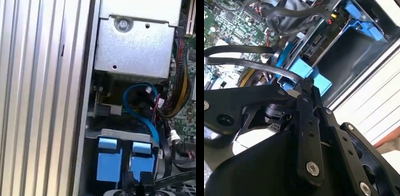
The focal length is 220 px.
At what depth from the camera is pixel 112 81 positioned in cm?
26.2

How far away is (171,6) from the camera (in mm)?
176

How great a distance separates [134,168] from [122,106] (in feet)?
0.268

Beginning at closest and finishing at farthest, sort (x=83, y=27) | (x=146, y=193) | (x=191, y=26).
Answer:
(x=146, y=193)
(x=191, y=26)
(x=83, y=27)

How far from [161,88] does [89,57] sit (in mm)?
145

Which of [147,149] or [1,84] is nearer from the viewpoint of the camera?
[147,149]

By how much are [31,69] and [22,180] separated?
188mm

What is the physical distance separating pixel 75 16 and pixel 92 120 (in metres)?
0.210

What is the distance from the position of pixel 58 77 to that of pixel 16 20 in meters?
0.112

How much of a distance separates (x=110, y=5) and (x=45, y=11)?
0.700 ft

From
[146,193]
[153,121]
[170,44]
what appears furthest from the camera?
[153,121]

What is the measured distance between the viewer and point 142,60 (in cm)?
18.0

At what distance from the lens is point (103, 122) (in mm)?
232

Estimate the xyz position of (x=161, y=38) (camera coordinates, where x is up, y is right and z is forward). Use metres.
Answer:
(0.049, 0.053, 0.179)

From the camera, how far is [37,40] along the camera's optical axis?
36.5 centimetres

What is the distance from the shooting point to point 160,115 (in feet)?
0.800

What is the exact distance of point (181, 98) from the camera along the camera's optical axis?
0.248m

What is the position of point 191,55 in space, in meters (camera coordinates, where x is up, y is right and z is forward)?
(0.063, 0.138, 0.311)

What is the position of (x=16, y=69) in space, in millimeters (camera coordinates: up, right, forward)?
(45, -131, 367)

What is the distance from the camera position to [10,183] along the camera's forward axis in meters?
0.371

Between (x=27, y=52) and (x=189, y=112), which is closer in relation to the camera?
(x=189, y=112)

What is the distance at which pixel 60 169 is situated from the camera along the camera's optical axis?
36.2cm

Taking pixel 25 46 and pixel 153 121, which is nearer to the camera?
pixel 153 121
